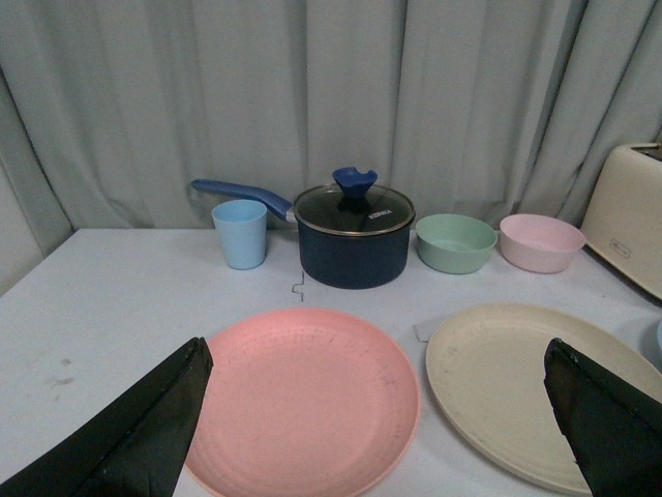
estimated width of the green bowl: 11 centimeters
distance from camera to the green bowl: 66 centimeters
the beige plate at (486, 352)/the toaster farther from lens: The toaster
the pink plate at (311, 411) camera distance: 39 centimeters
